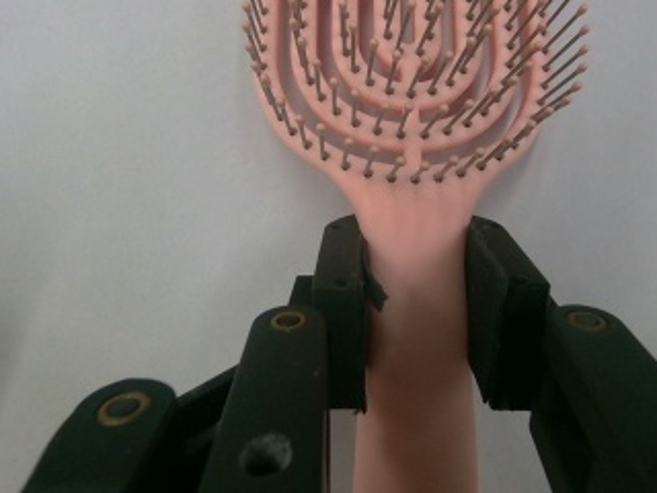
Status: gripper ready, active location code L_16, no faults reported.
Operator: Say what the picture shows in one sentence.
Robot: The picture shows a pink hairbrush with its handle between the dark jaws of a gripper, against a plain pale surface.
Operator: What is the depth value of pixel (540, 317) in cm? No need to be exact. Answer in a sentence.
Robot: The camera sees pixel (540, 317) at a depth of 7 cm.
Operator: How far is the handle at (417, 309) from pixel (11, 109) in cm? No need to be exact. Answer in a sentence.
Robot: The distance from the handle at (417, 309) to pixel (11, 109) is 12 cm.
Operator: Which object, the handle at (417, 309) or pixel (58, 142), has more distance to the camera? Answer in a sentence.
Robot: Looking at the handle at (417, 309) and pixel (58, 142), the one further back is pixel (58, 142).
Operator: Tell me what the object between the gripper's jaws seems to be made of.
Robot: It seems to be made of plastic.
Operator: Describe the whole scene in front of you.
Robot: A pink hairbrush with an open, curved-slot head and many thin bristles lies between the two dark jaws of a gripper. Its bristles face the camera, and the top of the head and the end of the handle are cut off by the edges of the photo. The background is a plain, pale grey surface.
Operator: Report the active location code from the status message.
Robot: The active location code is L_16.
